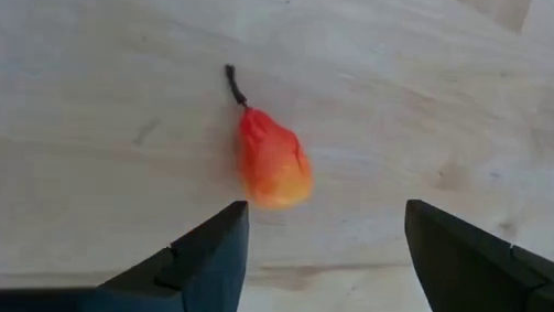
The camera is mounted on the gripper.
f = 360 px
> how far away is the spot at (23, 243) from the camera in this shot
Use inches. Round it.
5 in.
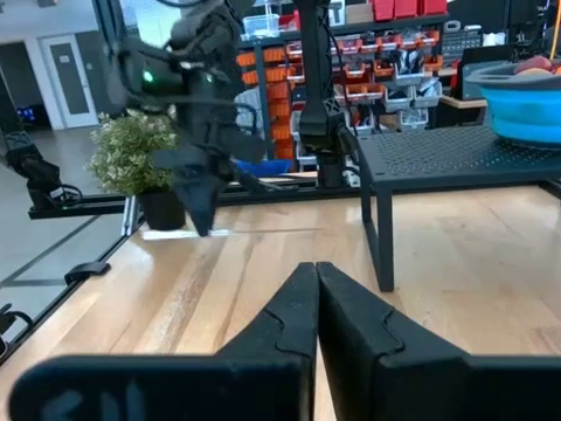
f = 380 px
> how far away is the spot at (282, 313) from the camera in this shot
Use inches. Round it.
3 in.
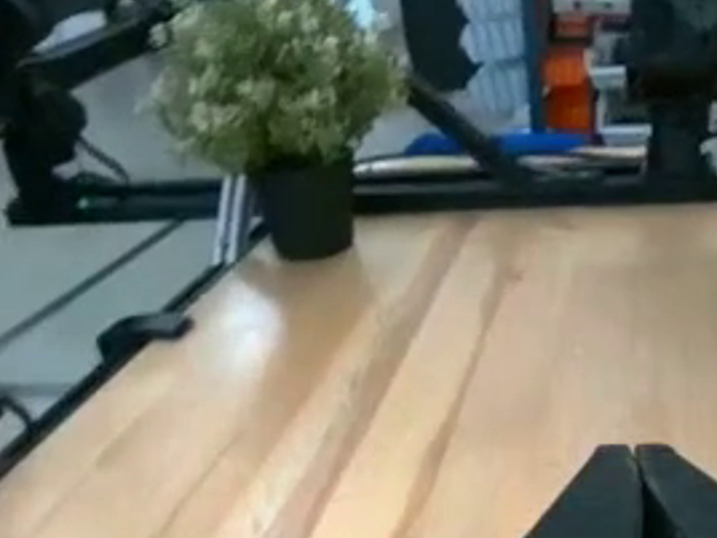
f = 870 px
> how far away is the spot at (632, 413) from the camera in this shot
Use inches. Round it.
17 in.
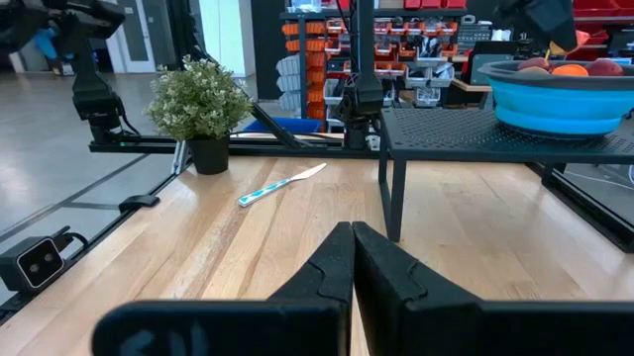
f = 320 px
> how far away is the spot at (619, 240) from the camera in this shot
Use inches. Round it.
17 in.
